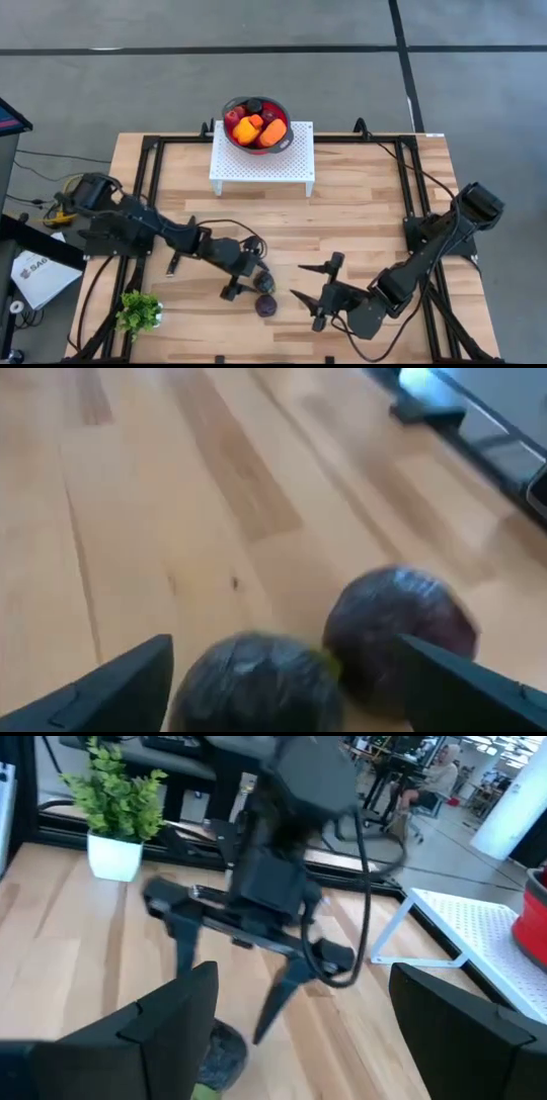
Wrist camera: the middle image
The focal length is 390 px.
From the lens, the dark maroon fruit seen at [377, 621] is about fifteen centimetres away.
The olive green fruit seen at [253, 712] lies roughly two centimetres from the fingertips.
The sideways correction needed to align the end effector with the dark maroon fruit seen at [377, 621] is four centimetres right.
